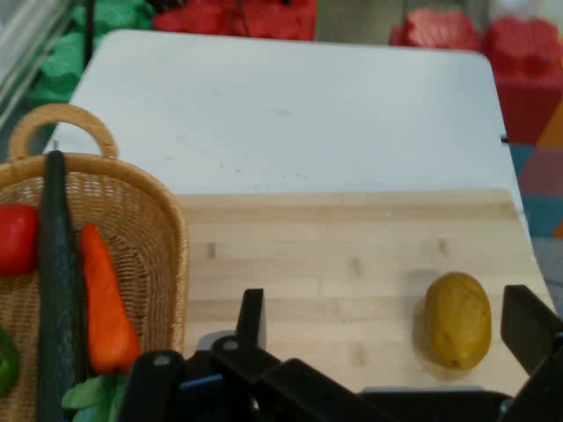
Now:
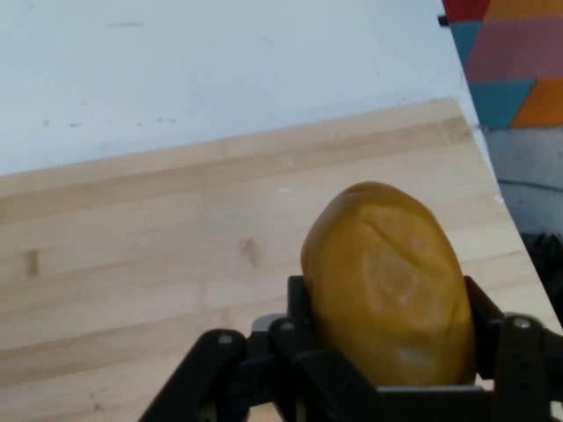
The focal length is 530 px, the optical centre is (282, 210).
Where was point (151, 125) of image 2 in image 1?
[292, 177]
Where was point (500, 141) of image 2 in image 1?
[542, 249]
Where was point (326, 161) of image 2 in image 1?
[412, 216]
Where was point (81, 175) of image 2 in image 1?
[245, 201]
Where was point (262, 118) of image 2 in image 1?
[368, 183]
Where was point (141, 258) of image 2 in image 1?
[282, 259]
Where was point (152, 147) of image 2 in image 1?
[292, 191]
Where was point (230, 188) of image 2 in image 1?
[344, 224]
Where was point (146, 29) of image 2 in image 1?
[292, 115]
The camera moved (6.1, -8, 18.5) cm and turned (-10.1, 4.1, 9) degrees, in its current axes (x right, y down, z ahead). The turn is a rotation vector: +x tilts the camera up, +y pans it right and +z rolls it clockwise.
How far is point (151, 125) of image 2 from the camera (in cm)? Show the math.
Same point in image 1: (292, 177)
Lens distortion: small
Without the rotation = (292, 177) rotated by (10.1, -4.1, -9) degrees = (241, 83)
Disparity in x = 241 - 151 = 90 px
Pixels from centre = 241 - 282 = -41 px
Depth = (focal length · move right - pixels from centre · move ahead) / disparity = (530 · 6.1 - (-41) · 18.5) / 90 = (3233 - (-758.5)) / 90 = 3991.5 / 90 = 44.4 cm
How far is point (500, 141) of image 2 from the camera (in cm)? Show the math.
Same point in image 1: (542, 249)
Lens distortion: small
Without the rotation = (542, 249) rotated by (10.1, -4.1, -9) degrees = (494, 118)
Disparity in y = 118 - 141 = -23 px
Pixels from centre = 118 - 210 = -92 px
Depth = (focal length · move down - pixels from centre · move ahead) / disparity = (530 · (-8) - (-92) · 18.5) / (-23) = (-4240 - (-1702)) / (-23) = -2538 / (-23) = 110.3 cm
